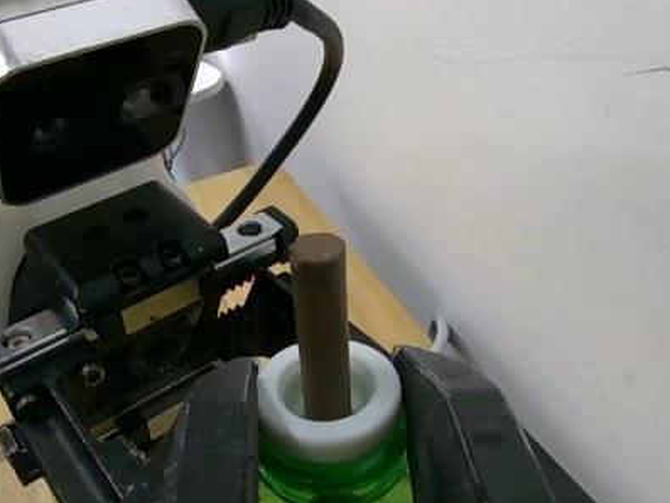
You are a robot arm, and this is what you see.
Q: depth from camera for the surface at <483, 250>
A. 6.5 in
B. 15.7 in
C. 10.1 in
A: B. 15.7 in
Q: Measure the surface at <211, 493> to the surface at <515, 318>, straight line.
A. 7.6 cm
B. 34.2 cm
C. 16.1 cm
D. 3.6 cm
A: B. 34.2 cm
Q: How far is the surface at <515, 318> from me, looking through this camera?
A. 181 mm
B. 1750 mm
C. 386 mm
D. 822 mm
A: C. 386 mm
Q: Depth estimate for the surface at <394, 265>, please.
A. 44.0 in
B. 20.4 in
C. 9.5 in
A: B. 20.4 in
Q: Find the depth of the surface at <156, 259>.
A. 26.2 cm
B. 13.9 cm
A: B. 13.9 cm
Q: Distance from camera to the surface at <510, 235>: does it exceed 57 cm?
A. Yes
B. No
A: B. No
